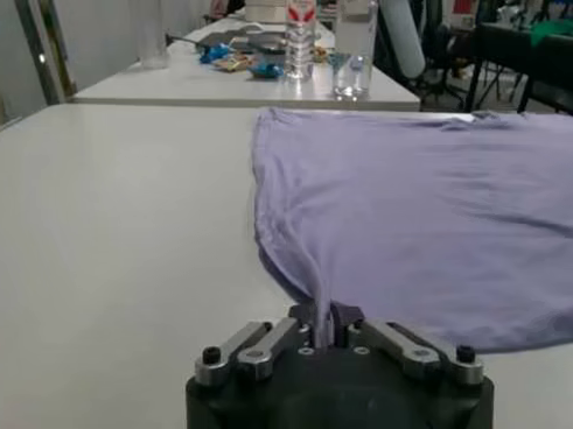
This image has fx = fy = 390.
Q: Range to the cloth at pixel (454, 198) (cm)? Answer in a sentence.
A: The cloth at pixel (454, 198) sits 36.2 centimeters from the camera.
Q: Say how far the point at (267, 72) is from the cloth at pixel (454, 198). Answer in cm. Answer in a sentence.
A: Measured in 3D, the distance from the point at (267, 72) to the cloth at pixel (454, 198) is 54.7 centimeters.
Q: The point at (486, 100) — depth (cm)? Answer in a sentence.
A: The range from the camera to the point at (486, 100) is 363.6 centimeters.
